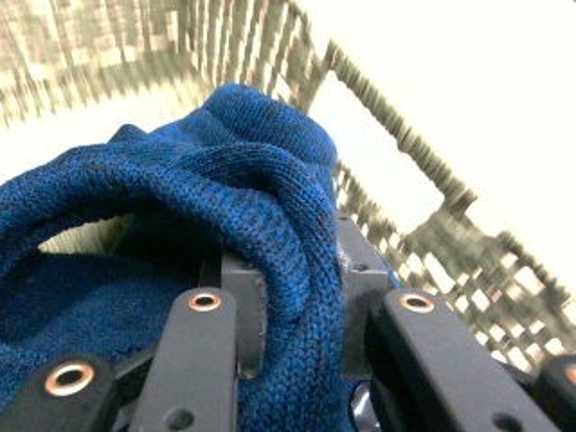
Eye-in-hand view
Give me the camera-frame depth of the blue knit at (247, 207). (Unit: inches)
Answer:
About 3.5 in from the camera.
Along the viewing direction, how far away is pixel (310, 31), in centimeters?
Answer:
It's about 17.8 cm away.
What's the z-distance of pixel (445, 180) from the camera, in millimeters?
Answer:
154 mm or so.
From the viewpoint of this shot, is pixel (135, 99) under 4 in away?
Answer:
nope
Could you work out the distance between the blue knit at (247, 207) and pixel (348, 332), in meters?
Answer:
About 0.035 m.
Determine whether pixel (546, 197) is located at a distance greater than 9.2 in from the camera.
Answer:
yep
